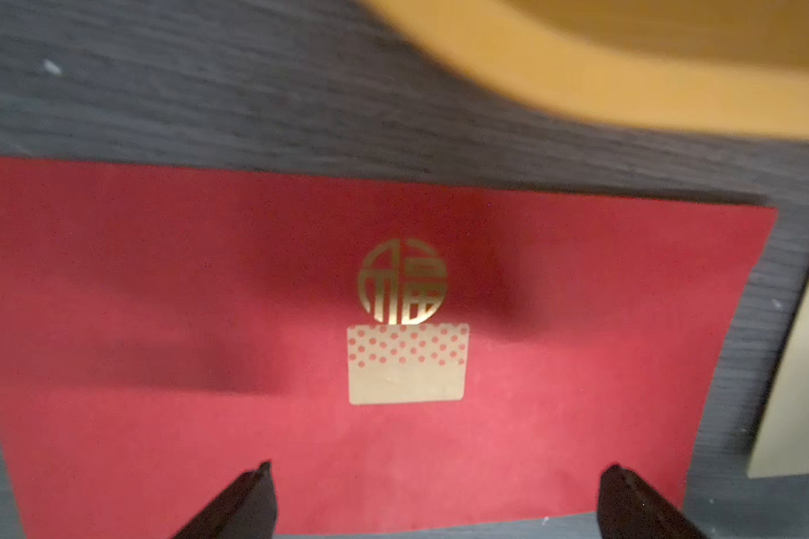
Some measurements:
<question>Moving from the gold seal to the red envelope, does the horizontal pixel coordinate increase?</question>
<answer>No.</answer>
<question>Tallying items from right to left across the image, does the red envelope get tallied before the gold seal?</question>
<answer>No.</answer>
